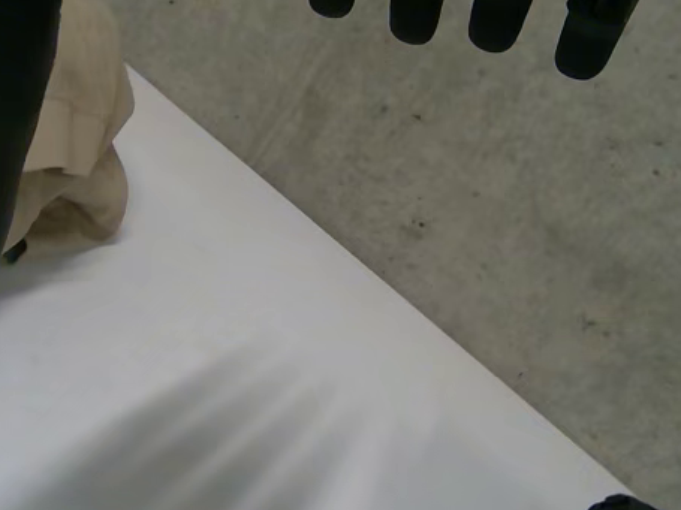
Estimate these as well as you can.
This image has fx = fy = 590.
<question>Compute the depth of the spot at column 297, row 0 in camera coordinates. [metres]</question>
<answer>0.681 metres</answer>
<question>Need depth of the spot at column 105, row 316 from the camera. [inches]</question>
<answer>12.7 inches</answer>
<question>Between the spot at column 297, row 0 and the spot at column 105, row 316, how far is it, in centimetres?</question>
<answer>49.4 centimetres</answer>
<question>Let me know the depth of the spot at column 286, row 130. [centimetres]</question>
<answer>71.1 centimetres</answer>
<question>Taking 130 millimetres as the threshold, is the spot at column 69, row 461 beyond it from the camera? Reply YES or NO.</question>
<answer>YES</answer>
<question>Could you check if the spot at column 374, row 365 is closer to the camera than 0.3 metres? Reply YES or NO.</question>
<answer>NO</answer>
